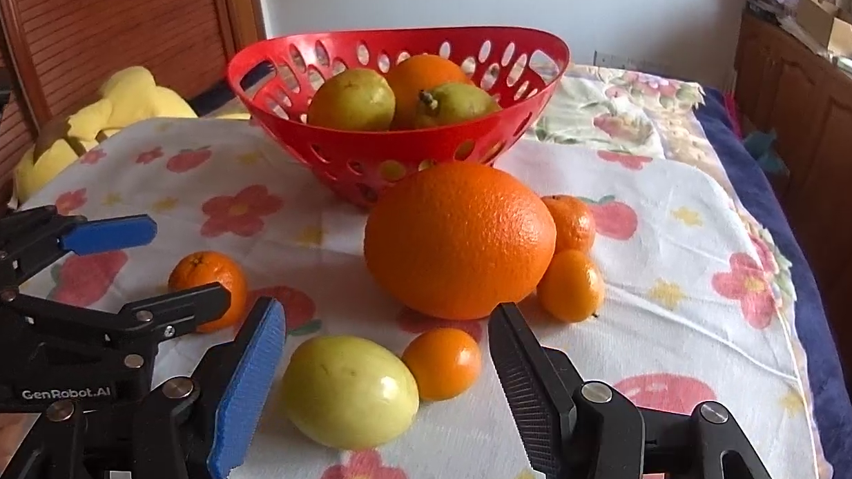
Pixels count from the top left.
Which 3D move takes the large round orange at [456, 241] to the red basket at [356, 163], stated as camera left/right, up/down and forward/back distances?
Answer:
Left 4.7 centimeters; up 3.7 centimeters; forward 5.7 centimeters.
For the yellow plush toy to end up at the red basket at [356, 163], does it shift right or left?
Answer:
Right.
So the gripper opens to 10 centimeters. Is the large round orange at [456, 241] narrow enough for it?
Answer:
Yes.
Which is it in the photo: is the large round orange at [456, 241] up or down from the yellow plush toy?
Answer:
Down.
